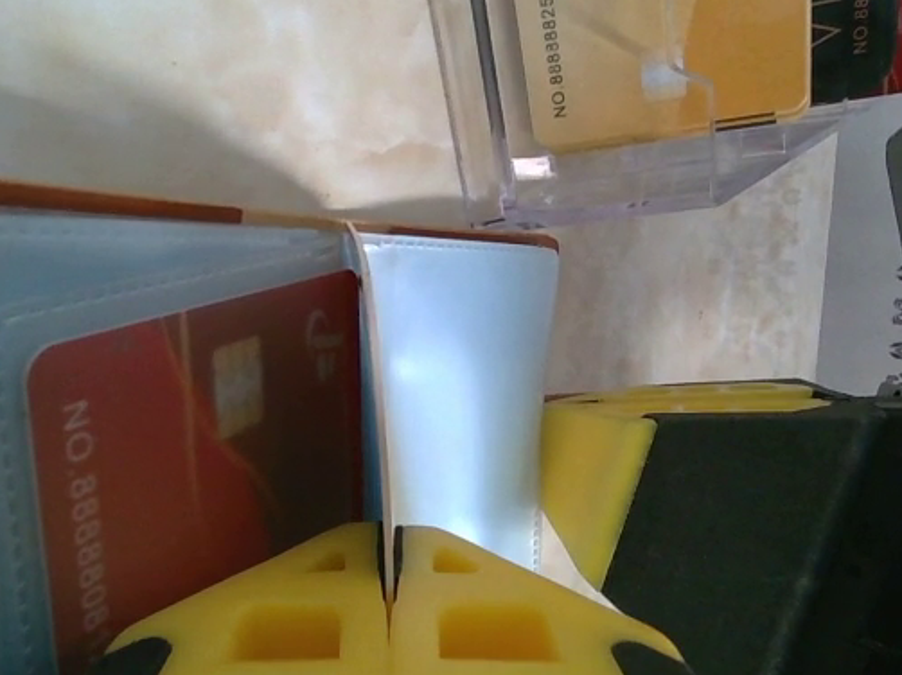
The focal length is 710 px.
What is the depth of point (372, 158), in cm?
12.9
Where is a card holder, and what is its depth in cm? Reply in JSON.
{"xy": [20, 284], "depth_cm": 7.2}
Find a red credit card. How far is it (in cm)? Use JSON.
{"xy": [200, 431], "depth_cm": 8.8}
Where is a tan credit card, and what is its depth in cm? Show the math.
Location: (654, 36)
Edges: (516, 11), (809, 11)
Span in the image = 809 - 516 = 293 px
True span ≈ 5.5 cm
Distance from the camera = focal length * true span / span in the image = 710 * 5.5 / 293 = 13.3 cm
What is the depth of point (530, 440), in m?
0.152
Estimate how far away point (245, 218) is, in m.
0.106
